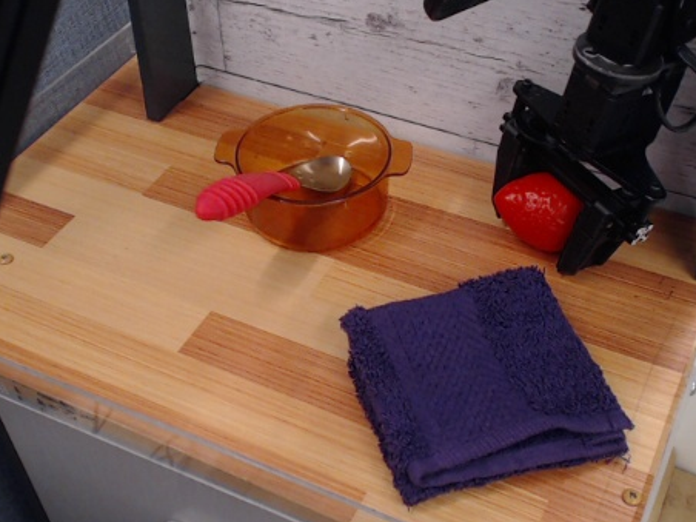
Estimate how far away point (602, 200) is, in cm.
44.1
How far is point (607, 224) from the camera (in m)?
0.439
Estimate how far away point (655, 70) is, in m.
0.415
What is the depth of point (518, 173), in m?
0.492
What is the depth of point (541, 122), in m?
0.480
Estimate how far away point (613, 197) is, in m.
0.441
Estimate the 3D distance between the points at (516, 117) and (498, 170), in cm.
3.0
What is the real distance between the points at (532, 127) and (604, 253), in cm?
7.4
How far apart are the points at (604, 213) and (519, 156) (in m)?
0.064
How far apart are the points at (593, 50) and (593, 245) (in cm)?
9.2
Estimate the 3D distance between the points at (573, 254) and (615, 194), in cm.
3.9
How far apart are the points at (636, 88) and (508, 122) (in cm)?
7.4
